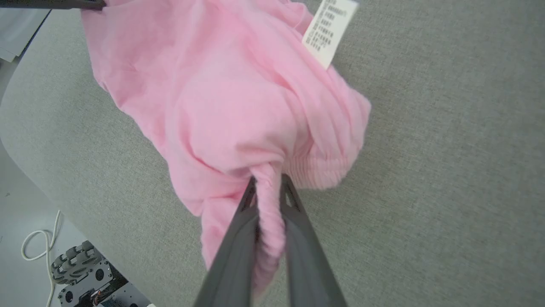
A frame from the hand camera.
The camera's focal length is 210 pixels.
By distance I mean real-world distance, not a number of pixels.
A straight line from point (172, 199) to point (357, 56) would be 8 in long.
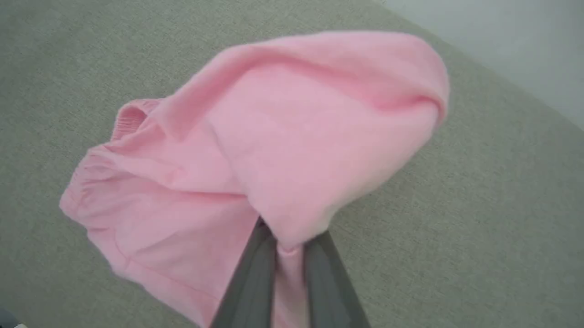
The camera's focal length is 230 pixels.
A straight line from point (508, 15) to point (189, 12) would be 17 in long.
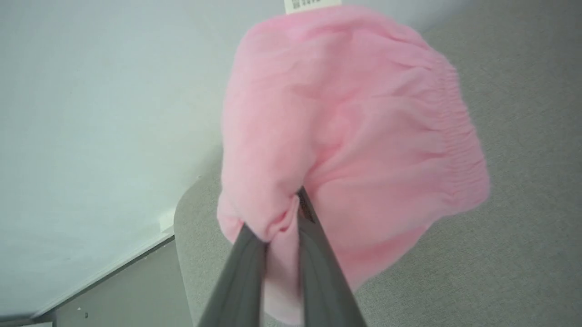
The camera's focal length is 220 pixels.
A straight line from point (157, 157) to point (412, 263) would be 21 in long.
